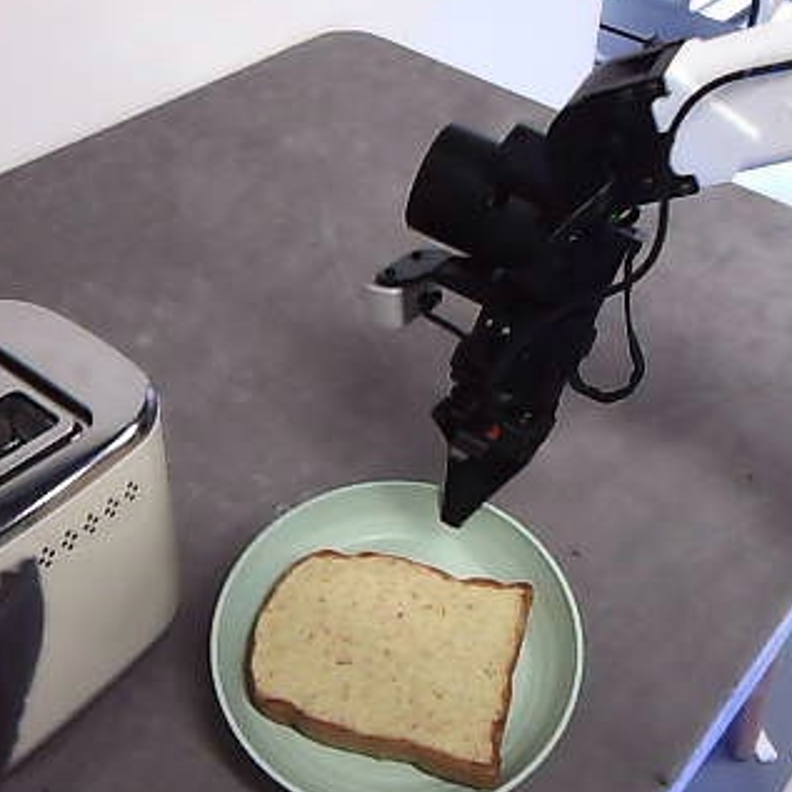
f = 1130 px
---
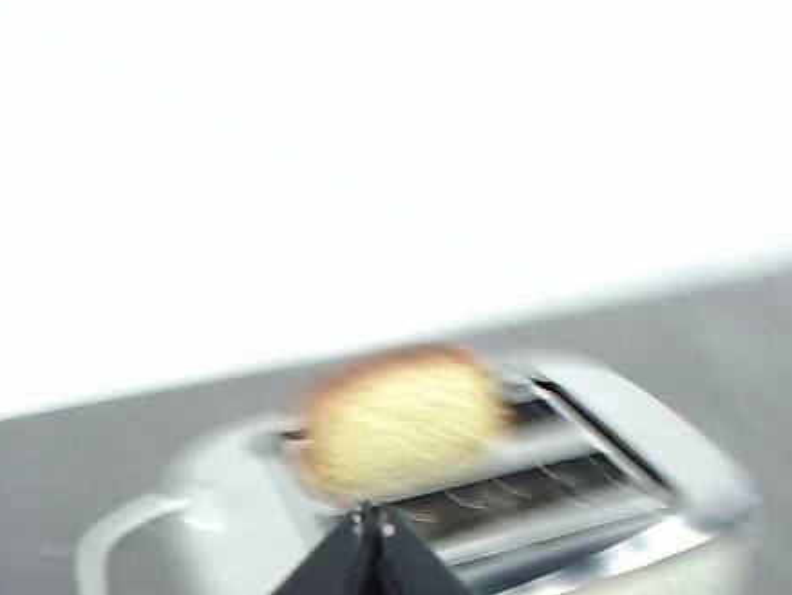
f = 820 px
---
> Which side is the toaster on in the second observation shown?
right
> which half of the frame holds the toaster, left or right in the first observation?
left
